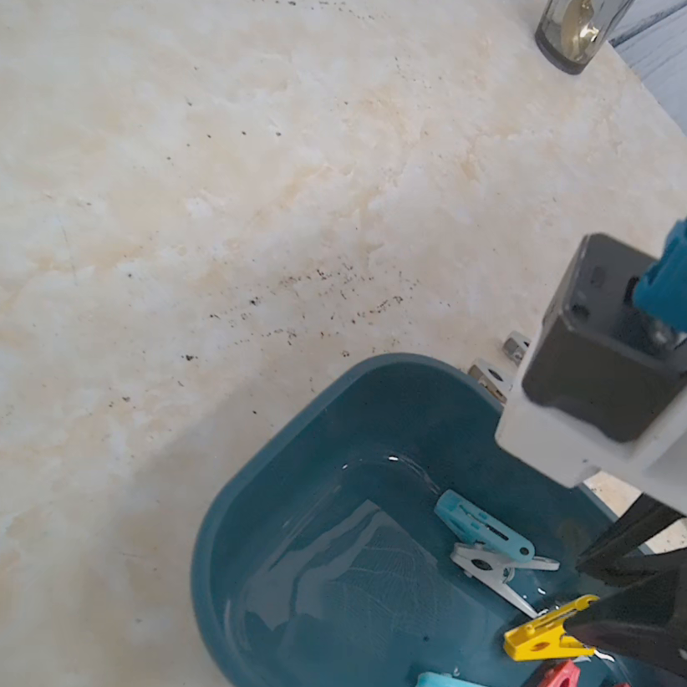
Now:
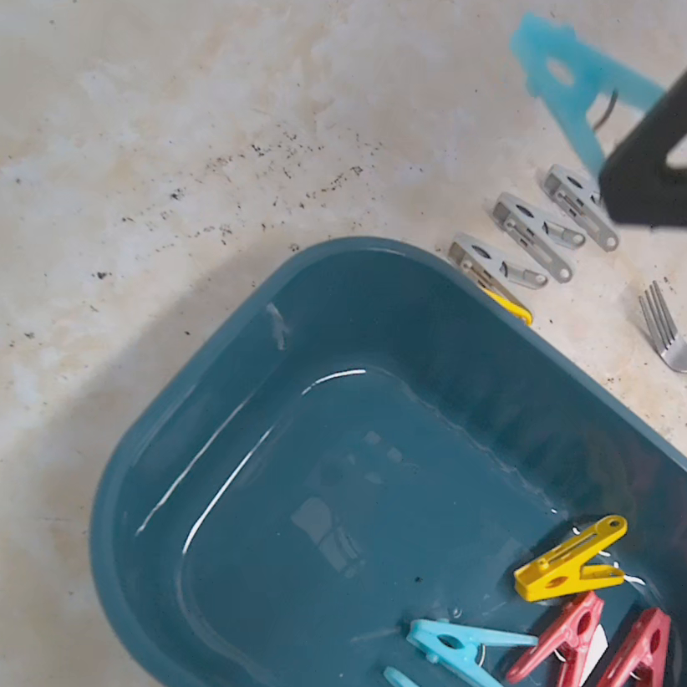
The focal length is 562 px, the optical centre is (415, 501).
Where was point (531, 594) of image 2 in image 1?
[519, 654]
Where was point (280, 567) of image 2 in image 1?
[315, 616]
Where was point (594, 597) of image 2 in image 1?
[572, 665]
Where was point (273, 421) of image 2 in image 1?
[318, 492]
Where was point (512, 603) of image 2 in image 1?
[503, 663]
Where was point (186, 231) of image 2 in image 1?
[258, 329]
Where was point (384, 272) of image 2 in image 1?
[429, 384]
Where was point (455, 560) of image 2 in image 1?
[459, 627]
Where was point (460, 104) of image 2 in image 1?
[477, 256]
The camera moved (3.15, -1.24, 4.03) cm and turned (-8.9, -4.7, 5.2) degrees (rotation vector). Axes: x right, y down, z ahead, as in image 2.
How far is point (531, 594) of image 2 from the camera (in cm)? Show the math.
In image 1: (519, 654)
Lens distortion: small, but non-square pixels can throw off triangulation
Depth by eye ~ 24.1 cm
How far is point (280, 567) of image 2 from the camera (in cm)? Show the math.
In image 1: (315, 616)
Lens distortion: small, but non-square pixels can throw off triangulation
Depth by eye ~ 21.7 cm
